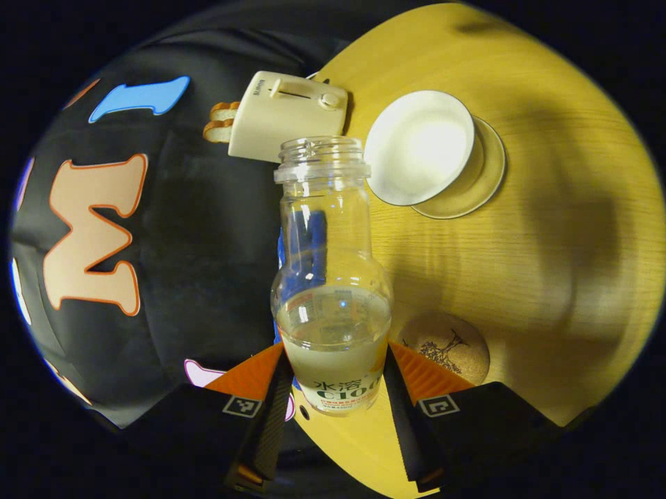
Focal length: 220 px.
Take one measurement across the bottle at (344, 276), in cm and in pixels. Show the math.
Actual size ≈ 5.1 cm
Edges: (276, 276), (388, 276)
Apparent size = 388 − 276 = 112 px
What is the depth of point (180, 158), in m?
0.34
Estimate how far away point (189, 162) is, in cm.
35.0
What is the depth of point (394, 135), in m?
0.13
